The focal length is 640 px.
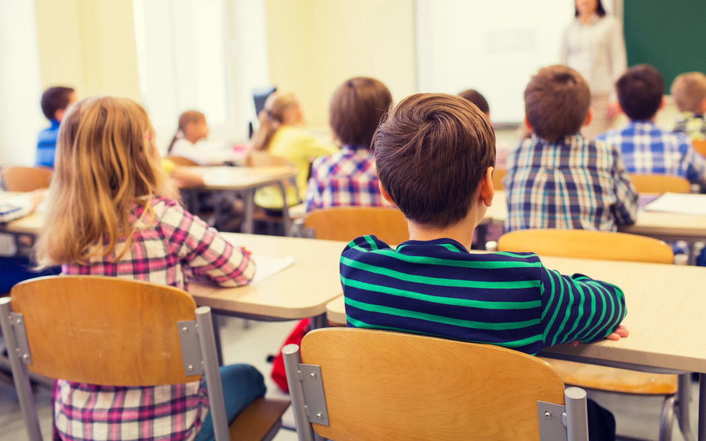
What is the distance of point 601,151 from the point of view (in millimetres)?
2020

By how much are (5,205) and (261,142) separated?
6.53 ft

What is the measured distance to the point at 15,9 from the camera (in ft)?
14.4

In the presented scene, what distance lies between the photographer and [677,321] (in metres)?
1.18

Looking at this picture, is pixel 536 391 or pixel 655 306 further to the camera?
pixel 655 306

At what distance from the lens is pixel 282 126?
4410 mm

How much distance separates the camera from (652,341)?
1096 millimetres

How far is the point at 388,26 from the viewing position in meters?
6.65

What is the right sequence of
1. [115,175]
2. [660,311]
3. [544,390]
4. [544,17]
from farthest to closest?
[544,17]
[115,175]
[660,311]
[544,390]

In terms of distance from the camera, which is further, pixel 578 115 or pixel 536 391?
pixel 578 115

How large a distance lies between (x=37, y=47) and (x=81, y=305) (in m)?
3.71

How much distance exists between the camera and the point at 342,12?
6848 millimetres

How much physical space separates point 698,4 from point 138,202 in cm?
508

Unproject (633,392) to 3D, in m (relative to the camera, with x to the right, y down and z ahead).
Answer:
(0.71, 0.44, 1.62)

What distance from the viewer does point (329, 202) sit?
8.03ft

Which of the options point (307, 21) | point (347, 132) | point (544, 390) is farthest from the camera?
point (307, 21)

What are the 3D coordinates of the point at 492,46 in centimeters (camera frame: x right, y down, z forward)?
(135, -169, 623)

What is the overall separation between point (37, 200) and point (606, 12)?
14.4 ft

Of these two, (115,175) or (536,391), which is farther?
(115,175)

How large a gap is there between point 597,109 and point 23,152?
440 cm

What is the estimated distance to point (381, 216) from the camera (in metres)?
1.95

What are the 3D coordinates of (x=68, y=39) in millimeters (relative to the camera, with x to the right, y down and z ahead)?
(-2000, -1268, 4504)

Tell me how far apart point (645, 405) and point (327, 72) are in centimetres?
550
